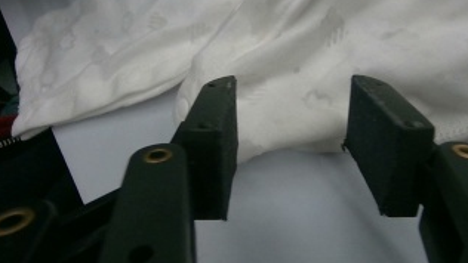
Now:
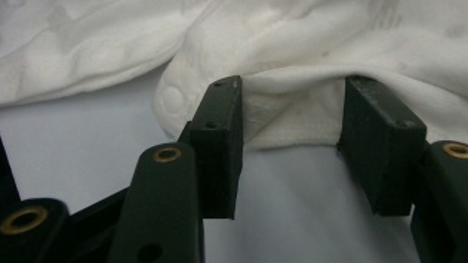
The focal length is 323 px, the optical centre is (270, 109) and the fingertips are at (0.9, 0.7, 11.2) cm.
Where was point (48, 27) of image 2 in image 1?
[92, 62]
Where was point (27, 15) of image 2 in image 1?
[76, 54]
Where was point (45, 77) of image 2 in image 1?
[93, 98]
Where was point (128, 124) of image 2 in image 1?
[157, 130]
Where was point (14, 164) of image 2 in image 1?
[71, 167]
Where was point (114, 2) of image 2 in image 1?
[141, 38]
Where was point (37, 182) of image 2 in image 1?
[90, 179]
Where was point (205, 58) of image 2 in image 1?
[202, 74]
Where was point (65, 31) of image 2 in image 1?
[106, 63]
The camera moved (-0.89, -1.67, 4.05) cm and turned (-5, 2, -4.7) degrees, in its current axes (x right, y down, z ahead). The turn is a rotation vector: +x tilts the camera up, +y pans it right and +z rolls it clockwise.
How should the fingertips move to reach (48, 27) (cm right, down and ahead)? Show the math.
Same point in image 1: (92, 62)
Lens distortion: small
Without the rotation = (92, 62) rotated by (5, -2, 4.7) degrees = (79, 16)
Disparity in x = 79 - 48 = 31 px
Pixels from centre = 79 - 270 = -191 px
Depth = (focal length * move right - pixels from centre * move ahead) / disparity = (323 * (-0.89) - (-191) * 4.05) / 31 = (-287.47 - (-773.55)) / 31 = 486.08 / 31 = 15.7 cm
Right of the camera = (x - centre x) * depth / focal length = (48 - 270) * 15.7 / 323 = -10.8 cm
Down from the camera = (y - centre y) * depth / focal length = (27 - 109) * 15.7 / 323 = -4.0 cm
Offset = (right, down, depth) - fingertips = (-10.8, -4.0, 15.7) - (0.9, 0.7, 11.2) = (-11.7, -4.7, 4.5) cm
Would closing now pinch that exact spot? no
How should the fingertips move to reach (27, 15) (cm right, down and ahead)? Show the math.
Same point in image 1: (76, 54)
Lens distortion: small
Without the rotation = (76, 54) rotated by (5, -2, 4.7) degrees = (63, 6)
Disparity in x = 63 - 27 = 36 px
Pixels from centre = 63 - 270 = -207 px
Depth = (focal length * move right - pixels from centre * move ahead) / disparity = (323 * (-0.89) - (-207) * 4.05) / 36 = (-287.47 - (-838.35)) / 36 = 550.88 / 36 = 15.3 cm
Right of the camera = (x - centre x) * depth / focal length = (27 - 270) * 15.3 / 323 = -11.5 cm
Down from the camera = (y - centre y) * depth / focal length = (15 - 109) * 15.3 / 323 = -4.5 cm
Offset = (right, down, depth) - fingertips = (-11.5, -4.5, 15.3) - (0.9, 0.7, 11.2) = (-12.4, -5.2, 4.1) cm
Would closing now pinch that exact spot? no
